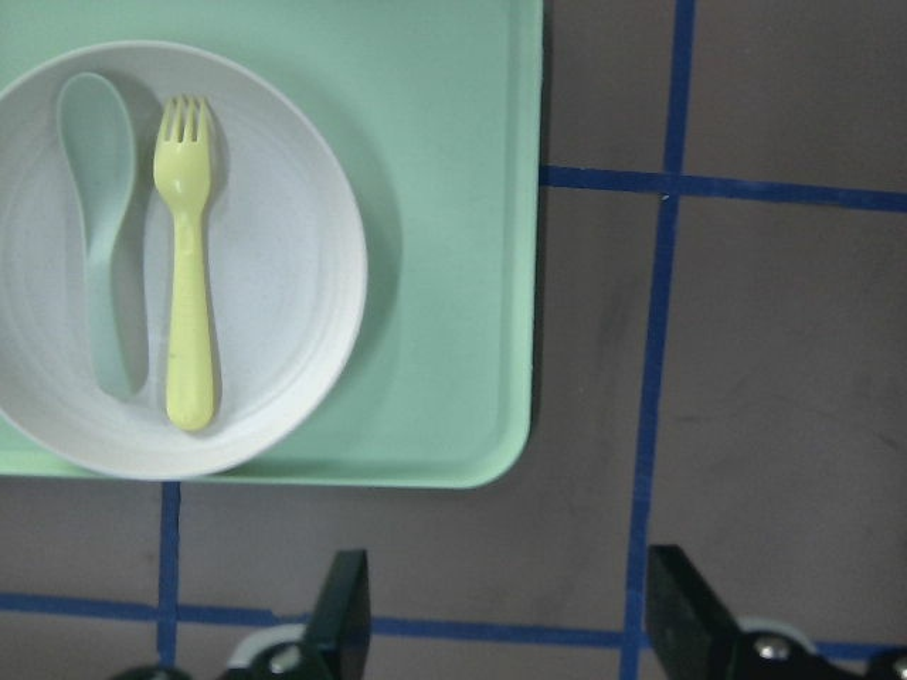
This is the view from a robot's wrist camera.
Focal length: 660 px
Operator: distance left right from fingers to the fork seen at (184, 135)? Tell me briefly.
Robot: Should be 14.2 cm left.
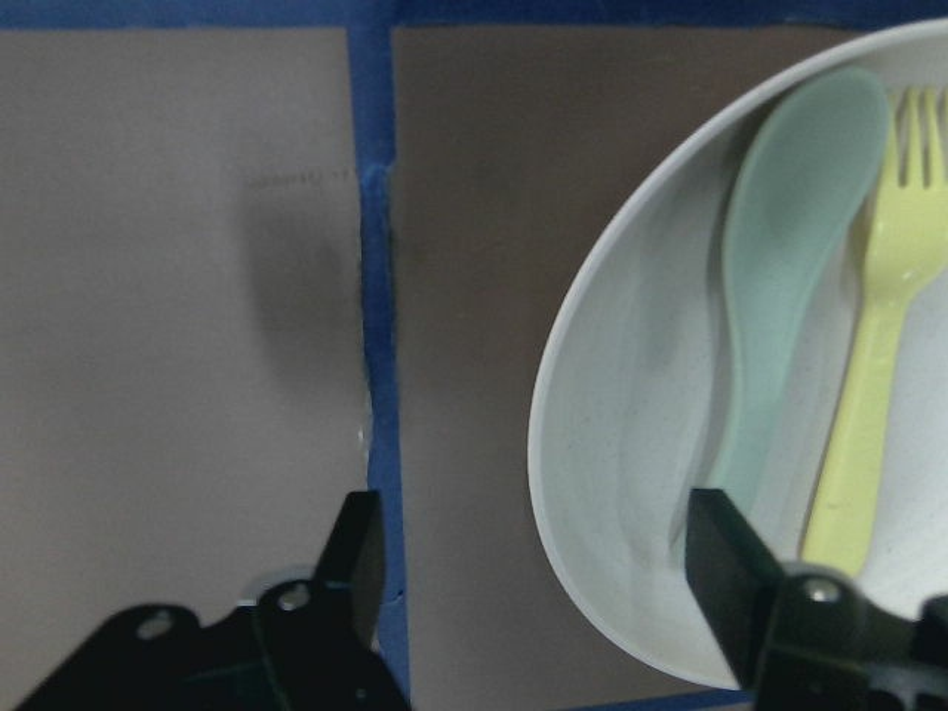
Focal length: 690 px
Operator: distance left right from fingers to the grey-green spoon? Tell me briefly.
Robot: Should be 6.9 cm right.
